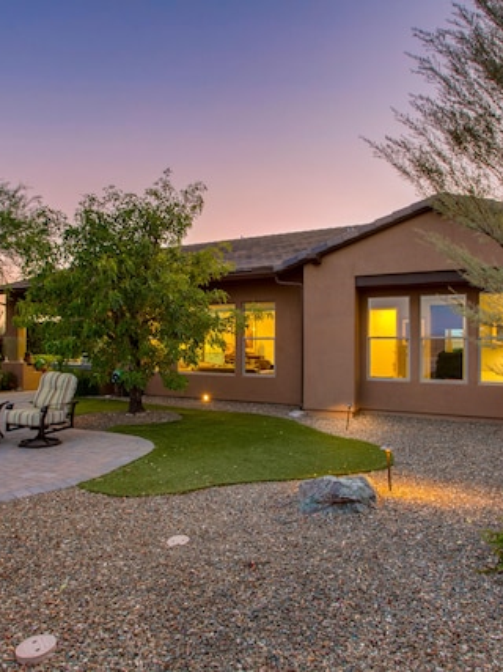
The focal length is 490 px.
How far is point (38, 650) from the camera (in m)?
2.451
